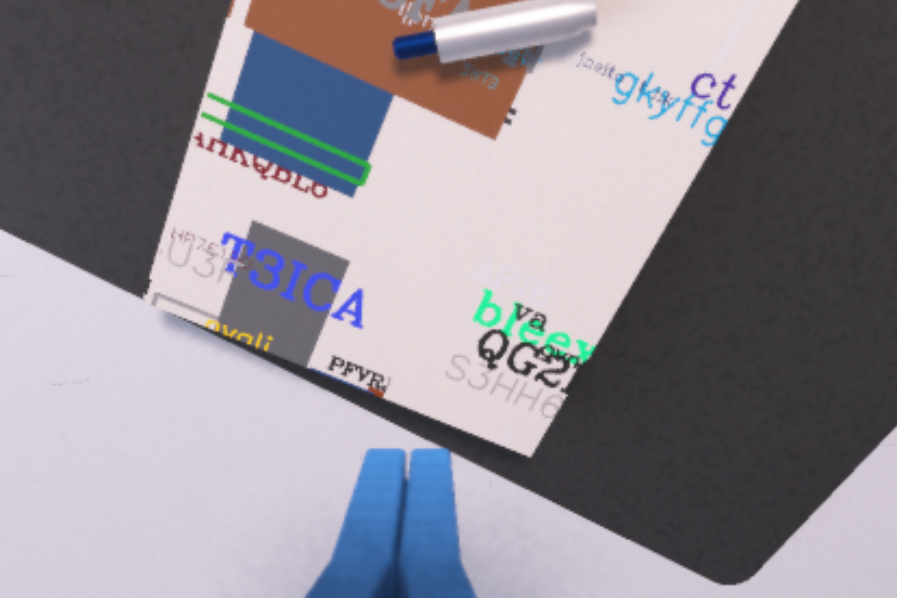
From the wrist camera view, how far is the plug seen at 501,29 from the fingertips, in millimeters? Looks like 115 millimeters.
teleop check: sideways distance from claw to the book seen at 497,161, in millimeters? I'd say 18 millimeters to the right.
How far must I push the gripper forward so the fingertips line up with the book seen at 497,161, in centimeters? Around 10.1 centimeters to go.
